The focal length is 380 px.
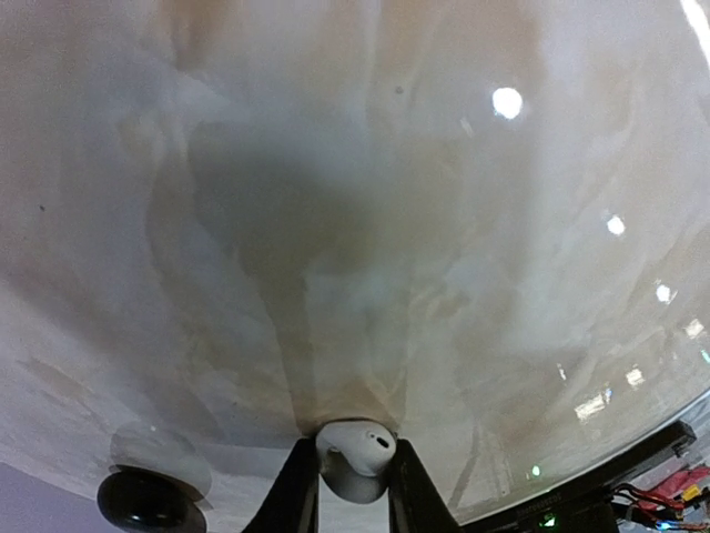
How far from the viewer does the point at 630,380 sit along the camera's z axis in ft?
0.306

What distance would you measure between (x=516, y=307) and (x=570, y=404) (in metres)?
0.061

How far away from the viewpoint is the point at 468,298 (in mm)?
62

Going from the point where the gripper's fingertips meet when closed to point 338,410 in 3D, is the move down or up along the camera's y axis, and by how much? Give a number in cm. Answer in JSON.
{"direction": "up", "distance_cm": 1.8}

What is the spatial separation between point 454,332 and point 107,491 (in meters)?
0.142

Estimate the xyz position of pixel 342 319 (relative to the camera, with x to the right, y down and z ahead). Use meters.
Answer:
(-0.002, 0.010, 0.063)

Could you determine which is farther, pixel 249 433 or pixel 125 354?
pixel 249 433

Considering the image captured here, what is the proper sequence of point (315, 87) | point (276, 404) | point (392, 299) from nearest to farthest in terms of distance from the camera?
point (315, 87) < point (392, 299) < point (276, 404)

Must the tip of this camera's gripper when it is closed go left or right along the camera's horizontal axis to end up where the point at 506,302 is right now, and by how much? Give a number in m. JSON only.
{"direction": "right", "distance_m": 0.027}

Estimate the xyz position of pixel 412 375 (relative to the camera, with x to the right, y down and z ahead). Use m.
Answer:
(0.013, 0.024, 0.076)

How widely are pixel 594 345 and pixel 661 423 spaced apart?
0.137 m

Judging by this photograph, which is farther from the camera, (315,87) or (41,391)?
(41,391)

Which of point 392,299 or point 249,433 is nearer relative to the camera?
point 392,299

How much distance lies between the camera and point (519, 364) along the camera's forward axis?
0.077 m

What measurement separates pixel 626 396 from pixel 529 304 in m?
0.082

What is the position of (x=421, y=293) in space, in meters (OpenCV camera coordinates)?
(0.011, 0.005, 0.060)

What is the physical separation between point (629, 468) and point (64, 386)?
0.272m

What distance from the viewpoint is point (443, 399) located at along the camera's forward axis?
84 mm

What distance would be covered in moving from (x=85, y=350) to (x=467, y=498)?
18.1cm

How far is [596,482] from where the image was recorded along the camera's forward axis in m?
0.171

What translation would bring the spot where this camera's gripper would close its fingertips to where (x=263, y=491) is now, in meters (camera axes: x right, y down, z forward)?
(-0.036, 0.040, 0.037)

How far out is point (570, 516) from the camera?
0.169m

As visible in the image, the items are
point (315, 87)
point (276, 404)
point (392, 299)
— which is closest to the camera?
point (315, 87)

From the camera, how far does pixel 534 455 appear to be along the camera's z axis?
0.126 m

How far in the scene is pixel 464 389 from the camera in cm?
8.2

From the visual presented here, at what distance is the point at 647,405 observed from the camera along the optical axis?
11.3 cm

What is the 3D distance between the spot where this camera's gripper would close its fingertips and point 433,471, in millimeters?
48
